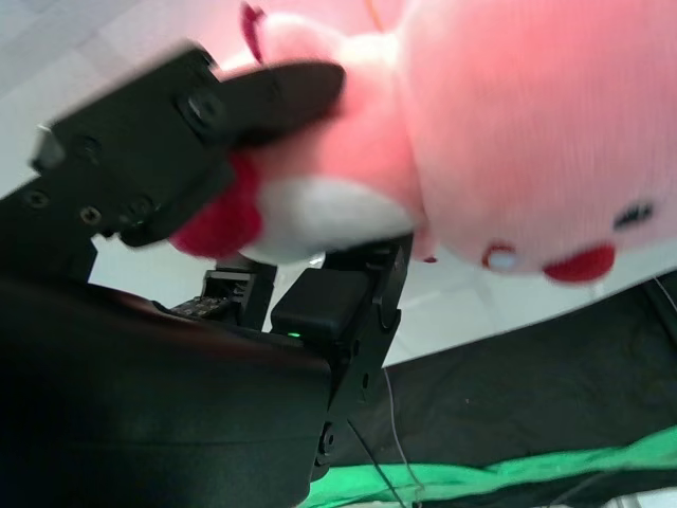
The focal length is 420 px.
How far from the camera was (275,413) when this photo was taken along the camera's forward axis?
3.08 inches

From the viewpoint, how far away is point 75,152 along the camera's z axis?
6.3 cm

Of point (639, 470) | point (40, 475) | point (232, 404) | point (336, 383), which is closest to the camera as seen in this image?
point (40, 475)

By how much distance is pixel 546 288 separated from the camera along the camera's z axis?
1.162 feet

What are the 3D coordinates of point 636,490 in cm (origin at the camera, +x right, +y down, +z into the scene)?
(41.6, 32.9, 58.2)

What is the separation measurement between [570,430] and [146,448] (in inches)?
26.33

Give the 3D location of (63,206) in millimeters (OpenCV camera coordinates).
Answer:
(-42, -8, 63)

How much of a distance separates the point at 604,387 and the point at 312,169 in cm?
64.3

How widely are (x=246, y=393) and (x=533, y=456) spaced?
0.662 meters

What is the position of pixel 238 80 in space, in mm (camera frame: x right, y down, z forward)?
(-19, -33, 78)

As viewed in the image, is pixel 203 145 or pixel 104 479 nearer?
pixel 104 479

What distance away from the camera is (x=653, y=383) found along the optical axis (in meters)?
0.554

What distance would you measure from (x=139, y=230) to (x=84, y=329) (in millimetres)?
28

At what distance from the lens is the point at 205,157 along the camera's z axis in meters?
0.077

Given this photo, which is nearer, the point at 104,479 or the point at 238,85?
the point at 104,479

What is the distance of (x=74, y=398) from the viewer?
5.1 centimetres

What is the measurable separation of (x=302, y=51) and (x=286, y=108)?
30 mm

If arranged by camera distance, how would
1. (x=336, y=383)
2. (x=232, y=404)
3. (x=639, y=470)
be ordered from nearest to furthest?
(x=232, y=404)
(x=336, y=383)
(x=639, y=470)

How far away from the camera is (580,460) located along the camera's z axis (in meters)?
0.577

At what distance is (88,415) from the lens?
2.05 inches

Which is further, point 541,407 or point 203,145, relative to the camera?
point 541,407

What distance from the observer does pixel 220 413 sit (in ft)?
0.223
